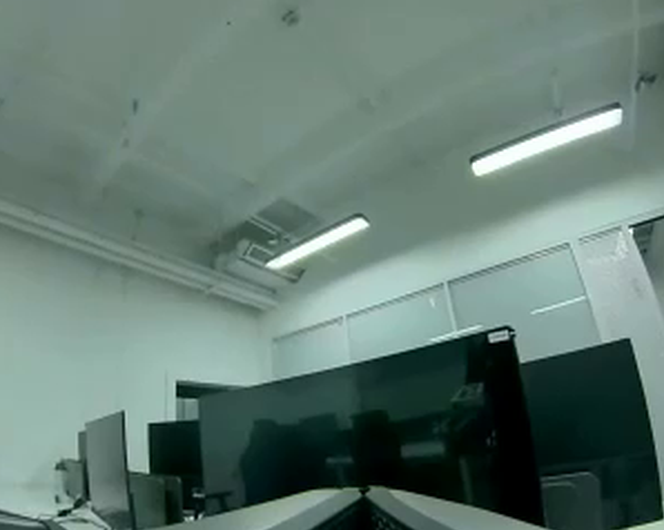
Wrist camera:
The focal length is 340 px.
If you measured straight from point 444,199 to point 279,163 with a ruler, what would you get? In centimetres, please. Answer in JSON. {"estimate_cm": 159.8}
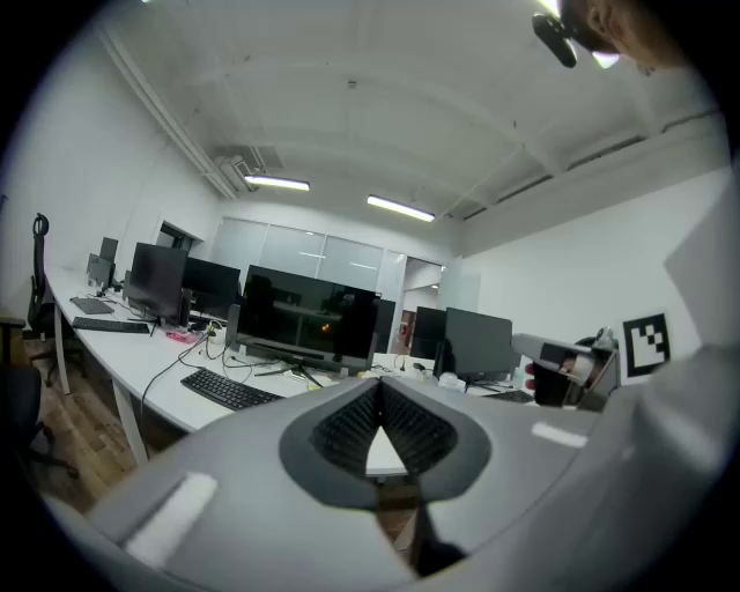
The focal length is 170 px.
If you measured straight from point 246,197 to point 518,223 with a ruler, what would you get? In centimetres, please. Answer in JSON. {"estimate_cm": 494.8}
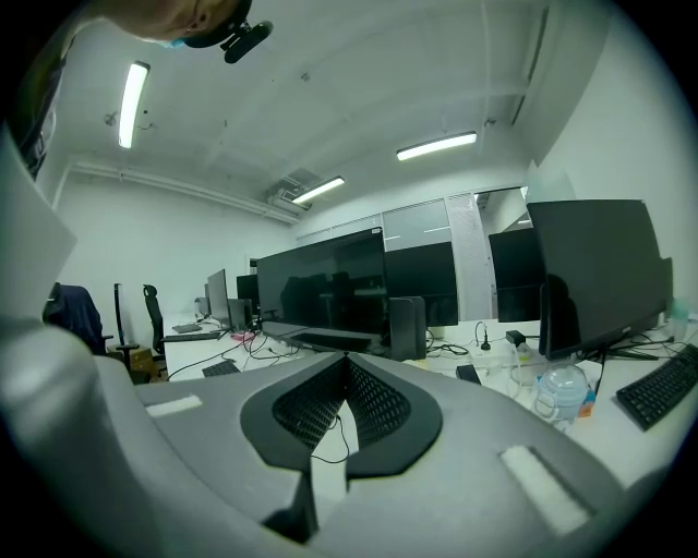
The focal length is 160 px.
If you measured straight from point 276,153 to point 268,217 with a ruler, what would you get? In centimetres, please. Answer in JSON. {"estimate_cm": 151.9}
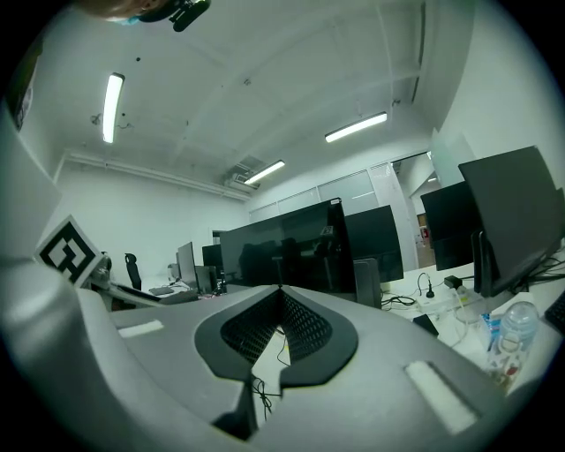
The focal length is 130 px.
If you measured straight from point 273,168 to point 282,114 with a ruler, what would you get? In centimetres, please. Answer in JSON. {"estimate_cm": 109.6}
